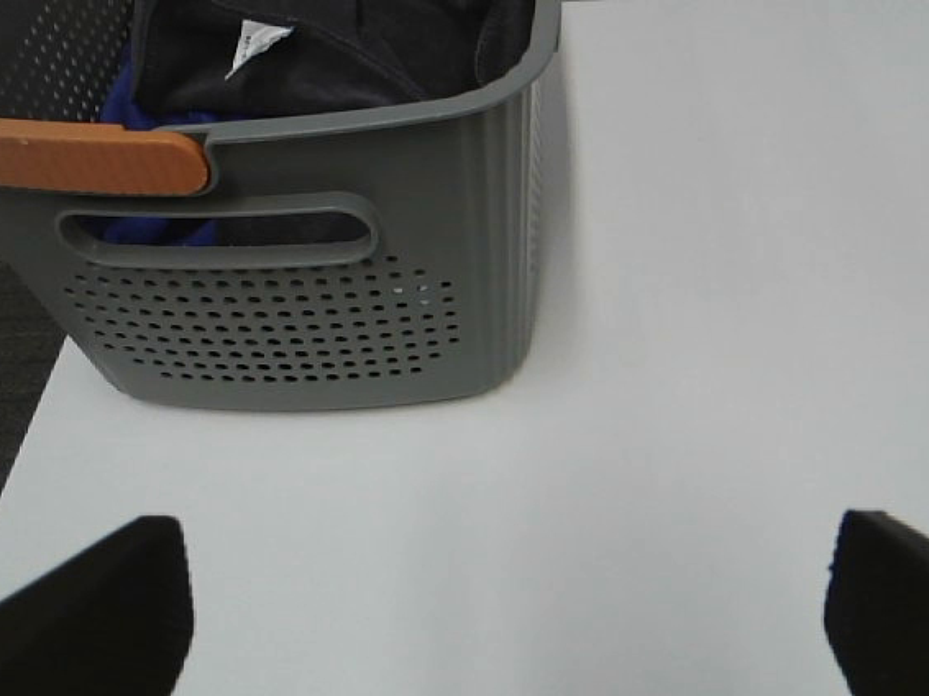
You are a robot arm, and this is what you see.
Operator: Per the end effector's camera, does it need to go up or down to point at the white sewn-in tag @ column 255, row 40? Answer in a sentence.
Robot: In the camera picture, the jaws need to travel toward the white sewn-in tag @ column 255, row 40 by going up.
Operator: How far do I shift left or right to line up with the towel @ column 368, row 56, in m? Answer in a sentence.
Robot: The arm's lateral step to align the jaws with the towel @ column 368, row 56 is 0.070 m left.
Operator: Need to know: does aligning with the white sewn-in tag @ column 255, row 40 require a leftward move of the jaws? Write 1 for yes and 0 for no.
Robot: 1
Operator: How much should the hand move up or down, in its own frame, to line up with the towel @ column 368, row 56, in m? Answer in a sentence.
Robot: The up/down offset of the towel @ column 368, row 56 from the tool axis, in the gripper frame, is 0.069 m up.
